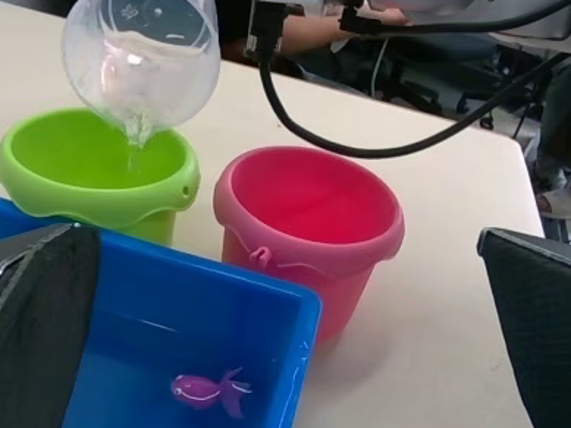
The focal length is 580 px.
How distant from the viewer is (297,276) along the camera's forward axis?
0.320 m

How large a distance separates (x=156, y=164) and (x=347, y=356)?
174 millimetres

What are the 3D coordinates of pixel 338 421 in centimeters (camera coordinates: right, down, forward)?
(2.9, 11.5, 31.8)

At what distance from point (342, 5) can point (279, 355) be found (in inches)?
7.56

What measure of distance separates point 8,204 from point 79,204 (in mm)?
47

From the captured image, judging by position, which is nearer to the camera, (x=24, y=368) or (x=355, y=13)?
(x=24, y=368)

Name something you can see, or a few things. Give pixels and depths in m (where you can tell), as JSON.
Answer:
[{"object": "green bucket", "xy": [97, 172]}, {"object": "pink bucket", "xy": [308, 222], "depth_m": 0.400}, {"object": "tilted cup", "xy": [141, 38]}]

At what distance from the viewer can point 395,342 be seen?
38.3 centimetres

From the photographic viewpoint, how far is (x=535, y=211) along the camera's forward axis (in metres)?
0.574

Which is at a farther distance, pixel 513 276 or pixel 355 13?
pixel 355 13

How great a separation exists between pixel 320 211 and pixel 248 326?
0.119 meters

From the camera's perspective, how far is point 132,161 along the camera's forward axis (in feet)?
1.264

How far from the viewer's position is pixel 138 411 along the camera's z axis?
29.3cm

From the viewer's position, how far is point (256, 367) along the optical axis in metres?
0.316

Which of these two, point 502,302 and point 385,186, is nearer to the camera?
point 502,302

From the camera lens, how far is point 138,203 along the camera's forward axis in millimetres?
311

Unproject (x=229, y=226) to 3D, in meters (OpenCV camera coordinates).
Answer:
(-0.033, 0.007, 0.335)

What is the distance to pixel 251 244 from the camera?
12.66 inches
